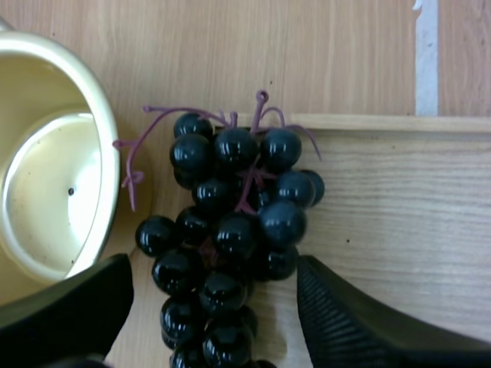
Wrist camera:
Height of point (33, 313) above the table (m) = 0.129
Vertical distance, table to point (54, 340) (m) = 0.122
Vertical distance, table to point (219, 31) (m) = 0.000
